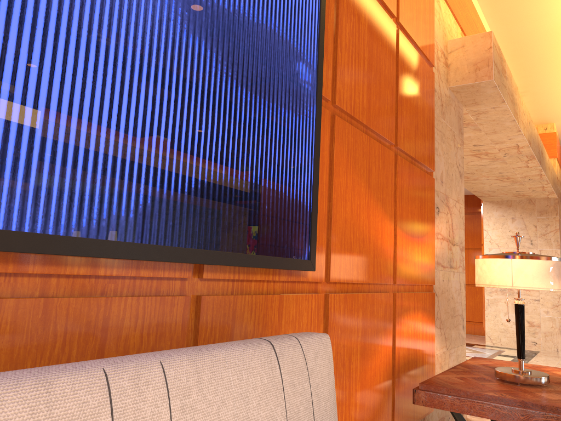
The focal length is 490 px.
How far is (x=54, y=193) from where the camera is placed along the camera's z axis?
100 cm

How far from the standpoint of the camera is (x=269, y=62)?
1.69 metres

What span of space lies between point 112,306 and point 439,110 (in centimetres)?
327

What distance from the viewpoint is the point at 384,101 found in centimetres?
273

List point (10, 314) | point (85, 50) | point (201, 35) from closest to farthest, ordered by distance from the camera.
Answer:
point (10, 314), point (85, 50), point (201, 35)

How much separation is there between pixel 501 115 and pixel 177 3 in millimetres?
4194

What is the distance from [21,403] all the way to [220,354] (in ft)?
1.54

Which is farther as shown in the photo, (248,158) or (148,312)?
(248,158)

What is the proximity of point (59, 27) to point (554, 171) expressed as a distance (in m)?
9.26

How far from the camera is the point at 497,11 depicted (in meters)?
5.53

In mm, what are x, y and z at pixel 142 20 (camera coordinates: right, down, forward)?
(-348, -430, 1221)

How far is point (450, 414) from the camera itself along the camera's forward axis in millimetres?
3661

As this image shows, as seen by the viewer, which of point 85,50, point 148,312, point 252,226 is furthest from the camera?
point 252,226

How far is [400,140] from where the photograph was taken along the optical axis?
292 centimetres

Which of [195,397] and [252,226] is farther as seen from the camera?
[252,226]

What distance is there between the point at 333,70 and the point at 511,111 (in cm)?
308

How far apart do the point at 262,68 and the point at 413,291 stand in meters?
1.96

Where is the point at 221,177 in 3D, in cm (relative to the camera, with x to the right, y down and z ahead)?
(-18, -4, 144)

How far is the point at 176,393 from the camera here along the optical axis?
3.17 ft

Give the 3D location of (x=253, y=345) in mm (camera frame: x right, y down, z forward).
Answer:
(-68, 393, 1239)

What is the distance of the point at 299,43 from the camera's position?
1867 mm

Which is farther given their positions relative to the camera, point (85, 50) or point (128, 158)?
point (128, 158)

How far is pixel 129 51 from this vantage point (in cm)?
118
